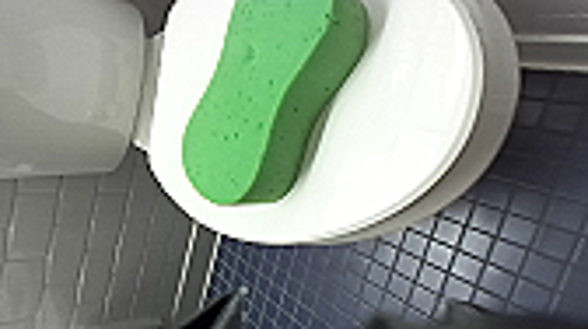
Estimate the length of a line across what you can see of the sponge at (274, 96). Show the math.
Real span: about 10.8 cm
Endpoints: (215, 73), (320, 114)
Span in the image = sqrt((320 - 215)^2 + (114 - 73)^2) = 113 px
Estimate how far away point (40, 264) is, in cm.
67.8
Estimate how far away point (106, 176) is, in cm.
72.8
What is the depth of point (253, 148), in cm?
26.8
